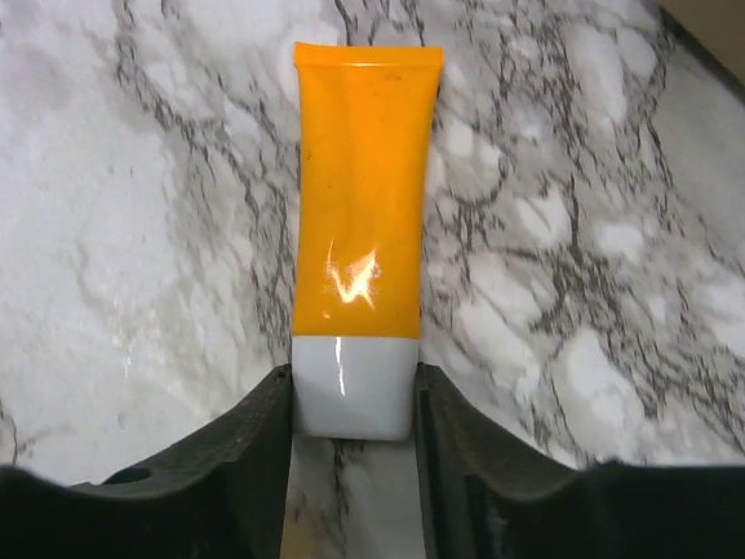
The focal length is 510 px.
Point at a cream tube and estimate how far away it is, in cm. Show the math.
Pixel: (368, 97)
Edge pixels: (357, 437), (368, 48)
Span in the image = sqrt((368 - 357)**2 + (437 - 48)**2) = 389 px
True span ~ 11.5 cm
Distance from the camera = focal length * true span / span in the image = 510 * 11.5 / 389 = 15.1 cm
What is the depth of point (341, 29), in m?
0.163
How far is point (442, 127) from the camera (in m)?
0.160
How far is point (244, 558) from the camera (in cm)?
8.1
